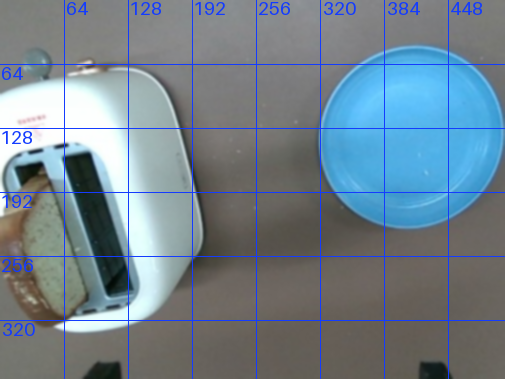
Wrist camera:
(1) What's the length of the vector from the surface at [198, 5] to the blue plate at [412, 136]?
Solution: 26.7 centimeters or so.
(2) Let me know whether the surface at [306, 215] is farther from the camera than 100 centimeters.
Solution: No
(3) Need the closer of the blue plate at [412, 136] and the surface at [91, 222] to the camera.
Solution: Pretty sure it's the surface at [91, 222].
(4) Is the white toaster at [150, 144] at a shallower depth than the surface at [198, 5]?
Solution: Yes
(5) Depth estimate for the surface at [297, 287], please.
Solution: Somewhere near 60.8 centimeters.
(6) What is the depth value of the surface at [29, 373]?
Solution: Depth: 68.0 centimeters.
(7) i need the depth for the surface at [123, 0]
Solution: It's 54.1 centimeters away.
